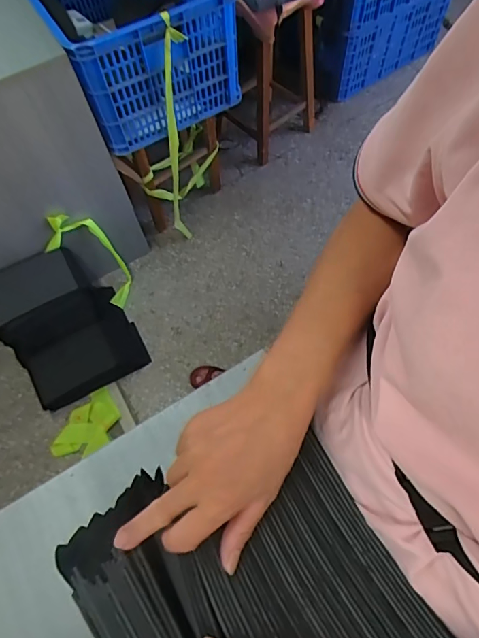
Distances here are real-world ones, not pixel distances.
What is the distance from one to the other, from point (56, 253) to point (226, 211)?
0.600 meters

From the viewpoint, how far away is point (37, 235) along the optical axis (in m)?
1.182

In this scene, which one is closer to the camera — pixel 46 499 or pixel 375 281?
pixel 375 281

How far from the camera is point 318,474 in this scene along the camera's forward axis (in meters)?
0.383

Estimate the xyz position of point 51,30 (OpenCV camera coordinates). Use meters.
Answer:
(-0.383, -0.586, 0.865)

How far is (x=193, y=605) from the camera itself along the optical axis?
354 millimetres

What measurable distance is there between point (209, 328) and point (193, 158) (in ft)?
1.800

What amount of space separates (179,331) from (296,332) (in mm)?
1051

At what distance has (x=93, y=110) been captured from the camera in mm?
982

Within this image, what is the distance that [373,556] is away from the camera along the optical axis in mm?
358

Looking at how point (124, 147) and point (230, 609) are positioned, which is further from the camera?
point (124, 147)

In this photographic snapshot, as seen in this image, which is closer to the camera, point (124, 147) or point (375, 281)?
point (375, 281)

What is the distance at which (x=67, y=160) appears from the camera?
3.495 ft

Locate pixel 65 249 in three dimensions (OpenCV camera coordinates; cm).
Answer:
(-49.6, -20.1, 126.6)

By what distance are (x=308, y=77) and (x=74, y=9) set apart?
79.5cm

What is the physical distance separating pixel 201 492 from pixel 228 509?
22mm

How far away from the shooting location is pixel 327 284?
0.370 meters

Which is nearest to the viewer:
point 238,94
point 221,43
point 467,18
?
point 467,18

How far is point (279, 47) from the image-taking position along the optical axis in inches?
53.46

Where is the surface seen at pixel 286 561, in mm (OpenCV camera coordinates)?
(36, 185, 360)

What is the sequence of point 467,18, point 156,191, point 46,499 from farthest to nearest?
point 156,191
point 46,499
point 467,18

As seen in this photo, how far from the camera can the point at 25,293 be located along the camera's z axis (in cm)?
117.0

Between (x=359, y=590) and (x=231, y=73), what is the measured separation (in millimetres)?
1100
